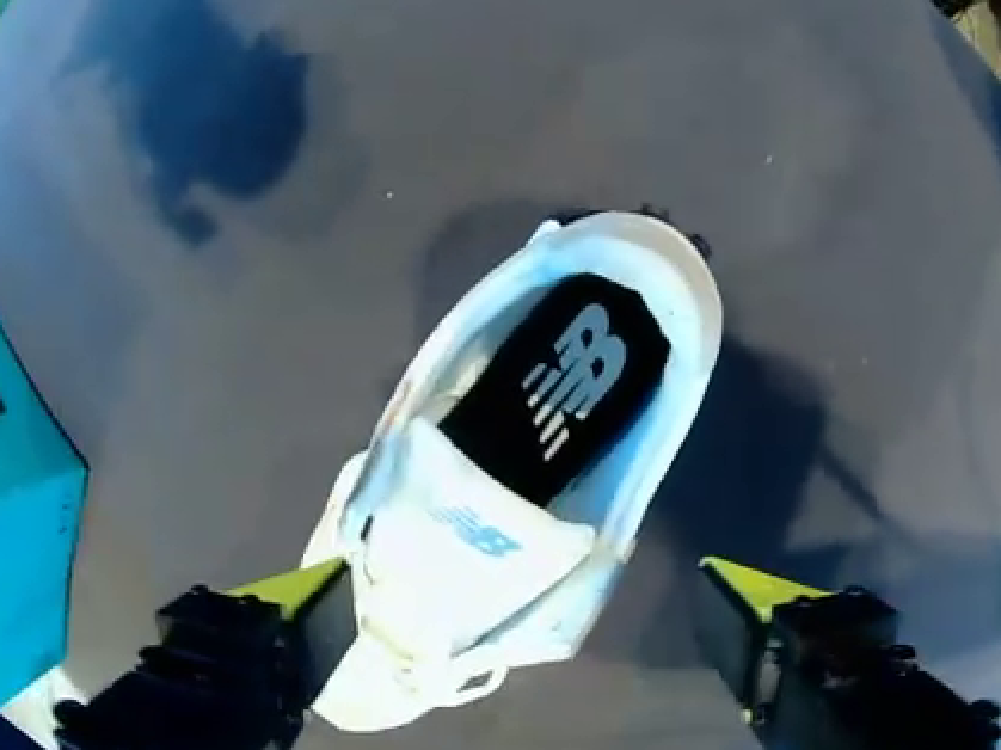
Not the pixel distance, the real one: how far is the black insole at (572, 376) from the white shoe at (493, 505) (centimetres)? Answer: 7.2 centimetres
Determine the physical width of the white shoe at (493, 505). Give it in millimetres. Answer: 89 millimetres
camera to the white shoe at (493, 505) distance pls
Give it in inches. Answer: 5.5 inches
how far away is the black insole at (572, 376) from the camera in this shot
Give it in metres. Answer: 0.196 metres
